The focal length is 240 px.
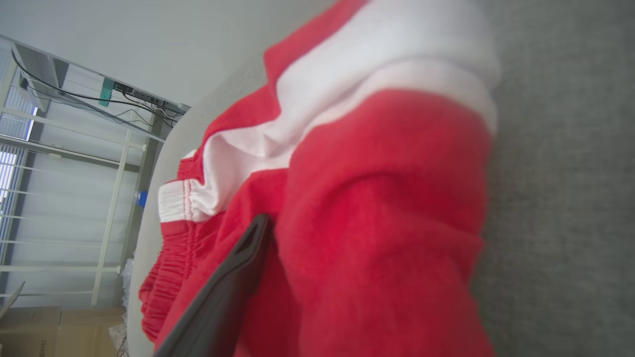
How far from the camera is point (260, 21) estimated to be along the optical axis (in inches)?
21.14

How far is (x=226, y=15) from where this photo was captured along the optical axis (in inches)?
20.88

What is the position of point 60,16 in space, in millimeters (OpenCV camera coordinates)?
(-625, -445, 549)

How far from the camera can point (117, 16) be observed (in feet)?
1.815

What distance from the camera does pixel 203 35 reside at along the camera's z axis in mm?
602

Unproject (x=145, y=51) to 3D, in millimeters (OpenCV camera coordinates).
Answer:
(-486, -419, 676)

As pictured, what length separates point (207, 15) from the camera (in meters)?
0.533

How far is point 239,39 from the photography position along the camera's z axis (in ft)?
1.980

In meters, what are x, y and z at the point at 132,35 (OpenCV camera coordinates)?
(-0.482, -0.428, 0.618)

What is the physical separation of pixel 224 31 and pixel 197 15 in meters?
0.064

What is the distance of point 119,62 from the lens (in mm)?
727

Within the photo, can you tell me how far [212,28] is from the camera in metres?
0.572

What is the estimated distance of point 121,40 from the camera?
0.638 metres
